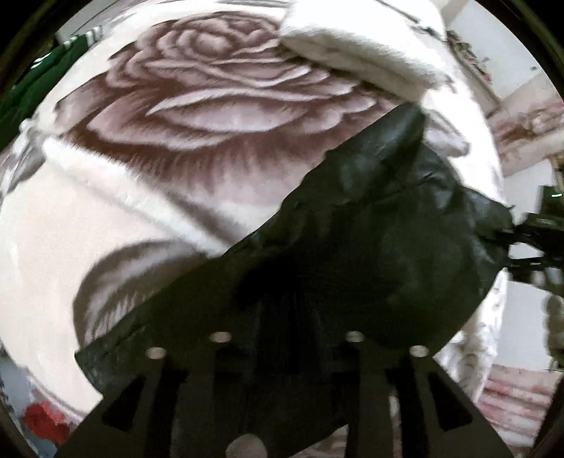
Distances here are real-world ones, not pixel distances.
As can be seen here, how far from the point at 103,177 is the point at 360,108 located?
1.034ft

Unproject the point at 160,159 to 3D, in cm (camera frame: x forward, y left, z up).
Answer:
(17.8, 11.7, 7.4)

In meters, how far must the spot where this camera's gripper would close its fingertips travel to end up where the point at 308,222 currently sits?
0.065

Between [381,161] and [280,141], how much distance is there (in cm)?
10.8

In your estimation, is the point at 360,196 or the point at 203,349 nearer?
the point at 203,349

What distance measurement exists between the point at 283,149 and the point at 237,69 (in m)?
0.136

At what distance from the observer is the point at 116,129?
0.172 metres

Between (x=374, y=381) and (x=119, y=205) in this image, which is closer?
(x=374, y=381)

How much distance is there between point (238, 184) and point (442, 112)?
40.8 centimetres

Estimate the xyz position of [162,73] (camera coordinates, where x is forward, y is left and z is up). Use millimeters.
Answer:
(192, 155, 210)

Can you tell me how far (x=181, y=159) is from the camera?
18.3 centimetres

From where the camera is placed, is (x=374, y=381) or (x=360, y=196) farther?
(x=360, y=196)

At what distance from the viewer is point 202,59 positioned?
0.206m

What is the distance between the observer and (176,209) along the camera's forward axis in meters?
0.172

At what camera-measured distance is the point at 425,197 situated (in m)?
0.203

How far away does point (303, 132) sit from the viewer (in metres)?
0.218

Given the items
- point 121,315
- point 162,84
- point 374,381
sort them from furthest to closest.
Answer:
point 162,84
point 121,315
point 374,381

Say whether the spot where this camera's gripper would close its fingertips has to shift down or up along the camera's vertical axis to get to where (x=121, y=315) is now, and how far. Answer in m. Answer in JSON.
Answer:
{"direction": "down", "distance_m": 0.039}

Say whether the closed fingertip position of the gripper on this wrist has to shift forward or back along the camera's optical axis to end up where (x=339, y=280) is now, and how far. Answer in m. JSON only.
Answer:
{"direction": "forward", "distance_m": 0.034}

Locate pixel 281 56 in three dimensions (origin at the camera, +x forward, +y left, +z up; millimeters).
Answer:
(227, 0, 249)

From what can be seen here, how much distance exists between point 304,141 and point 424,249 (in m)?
0.166

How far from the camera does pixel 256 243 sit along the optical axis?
0.542ft

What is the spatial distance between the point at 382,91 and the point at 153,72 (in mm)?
333

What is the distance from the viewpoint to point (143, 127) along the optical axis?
0.178 meters

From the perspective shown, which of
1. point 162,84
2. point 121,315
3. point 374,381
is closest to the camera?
point 374,381

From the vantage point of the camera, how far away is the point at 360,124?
9.26 inches

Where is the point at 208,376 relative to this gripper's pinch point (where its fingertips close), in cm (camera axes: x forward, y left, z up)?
(-7.7, 2.2, -0.9)
